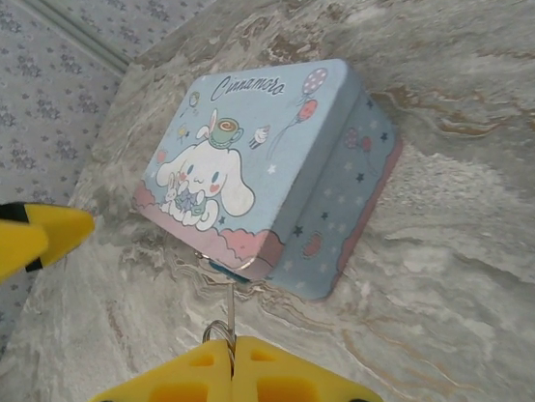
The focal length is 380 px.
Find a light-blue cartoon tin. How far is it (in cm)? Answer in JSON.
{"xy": [255, 166], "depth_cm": 21.7}
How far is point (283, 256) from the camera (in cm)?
20.1
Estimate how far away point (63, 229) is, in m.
0.32
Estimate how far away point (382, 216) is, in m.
0.23
